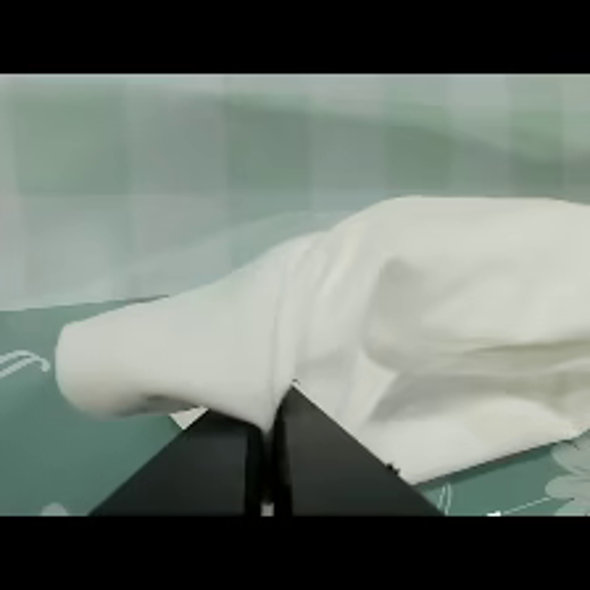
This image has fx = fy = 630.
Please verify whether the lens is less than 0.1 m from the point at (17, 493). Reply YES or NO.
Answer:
NO
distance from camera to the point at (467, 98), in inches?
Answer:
11.9 in
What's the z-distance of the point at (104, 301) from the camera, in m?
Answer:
0.229 m
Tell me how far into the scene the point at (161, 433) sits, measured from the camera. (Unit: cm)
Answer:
24.0 cm
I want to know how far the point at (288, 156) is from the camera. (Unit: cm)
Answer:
26.0 cm
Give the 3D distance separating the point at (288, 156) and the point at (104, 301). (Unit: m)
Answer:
0.095 m
